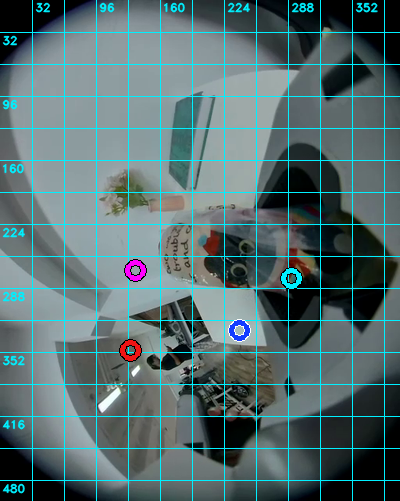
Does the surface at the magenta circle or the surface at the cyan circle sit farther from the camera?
The surface at the magenta circle
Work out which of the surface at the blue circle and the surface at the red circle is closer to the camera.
The surface at the blue circle
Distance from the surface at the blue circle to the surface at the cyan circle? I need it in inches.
12.3 inches
